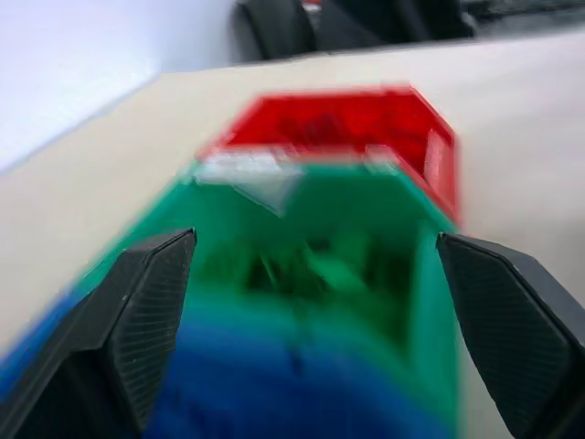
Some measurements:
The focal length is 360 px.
[INFO] pixel (314,108) depth value: 0.327 meters.
[INFO] pixel (224,189) depth value: 0.238 meters.
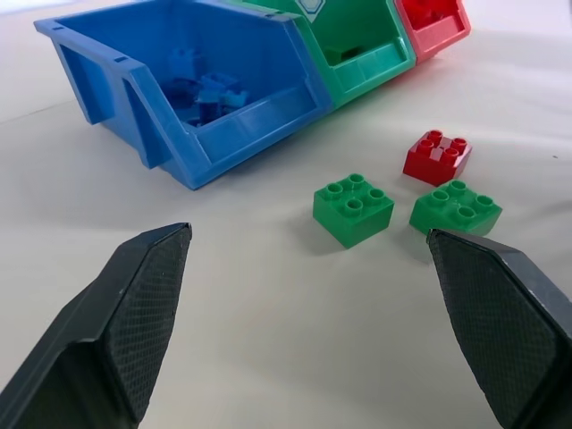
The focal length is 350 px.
[INFO] pixel (301,121) depth value: 0.243 meters.
[INFO] pixel (144,136) depth value: 0.222 meters.
